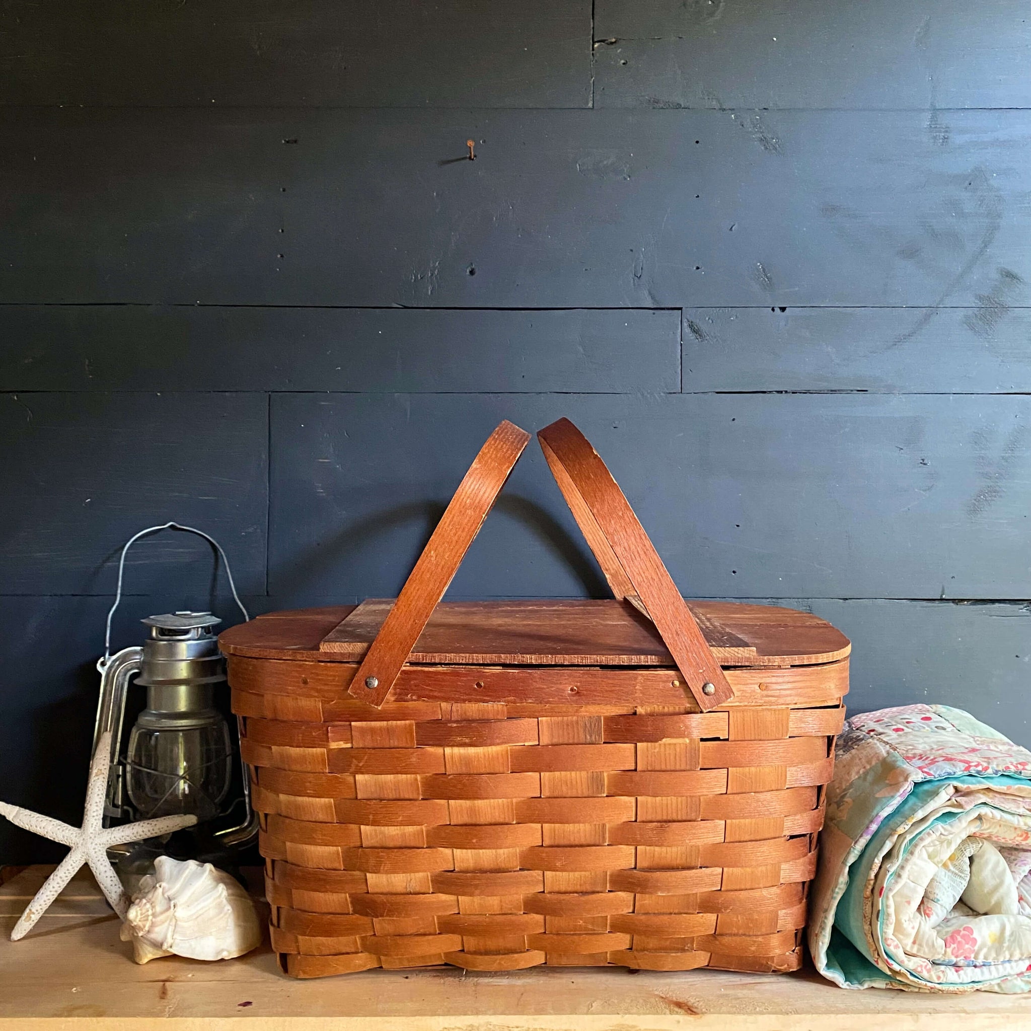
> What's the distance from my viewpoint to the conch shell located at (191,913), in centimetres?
84.4 centimetres
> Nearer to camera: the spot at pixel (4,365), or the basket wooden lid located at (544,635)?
The basket wooden lid located at (544,635)
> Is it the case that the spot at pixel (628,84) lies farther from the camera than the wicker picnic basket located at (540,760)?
Yes
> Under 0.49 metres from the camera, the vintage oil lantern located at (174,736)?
No
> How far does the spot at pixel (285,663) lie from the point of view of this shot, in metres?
0.809 metres
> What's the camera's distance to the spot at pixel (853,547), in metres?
1.040 metres
